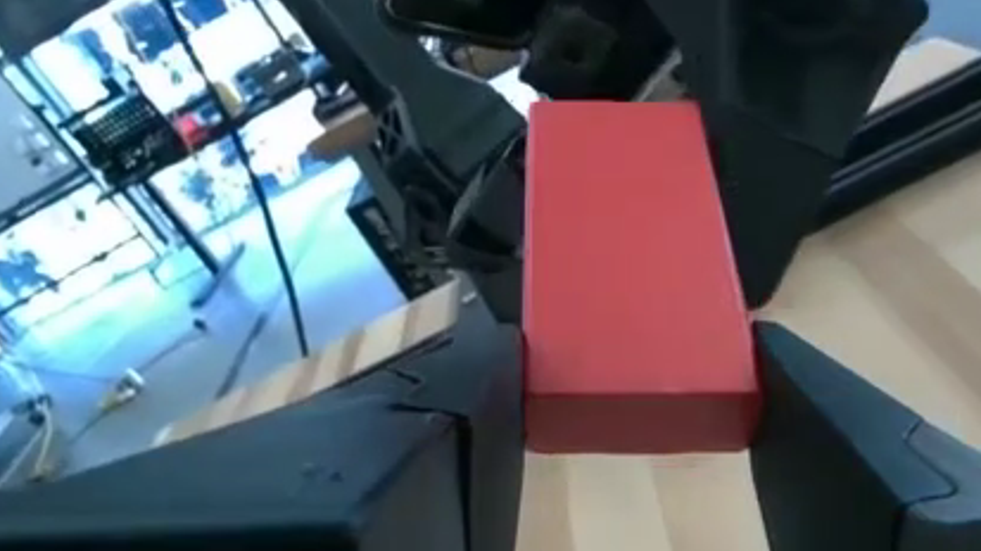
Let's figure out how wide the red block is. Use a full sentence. From the image, the width of the red block is estimated at 2.8 centimeters.
